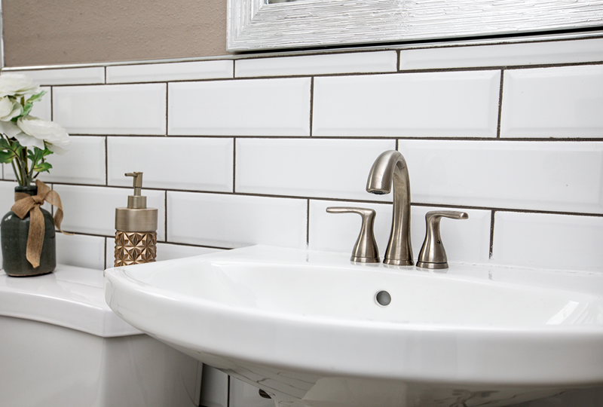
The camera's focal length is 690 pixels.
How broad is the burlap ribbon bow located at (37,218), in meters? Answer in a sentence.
Edge to edge, the burlap ribbon bow located at (37,218) spans 0.091 m.
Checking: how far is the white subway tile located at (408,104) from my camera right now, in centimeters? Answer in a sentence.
The estimated depth of the white subway tile located at (408,104) from the camera is 106.7 cm.
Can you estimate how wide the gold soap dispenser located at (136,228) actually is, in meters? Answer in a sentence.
The span of the gold soap dispenser located at (136,228) from edge to edge is 0.067 m.
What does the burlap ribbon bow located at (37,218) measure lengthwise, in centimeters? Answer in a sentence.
The true length of the burlap ribbon bow located at (37,218), not its pixel size, is 15.3 cm.
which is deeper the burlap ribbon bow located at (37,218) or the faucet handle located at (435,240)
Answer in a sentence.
From the camera's viewpoint, the farther of the burlap ribbon bow located at (37,218) and the faucet handle located at (435,240) is the burlap ribbon bow.
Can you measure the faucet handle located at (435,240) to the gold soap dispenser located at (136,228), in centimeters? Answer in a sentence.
A straight line from the faucet handle located at (435,240) to the gold soap dispenser located at (136,228) would be 48.1 cm long.
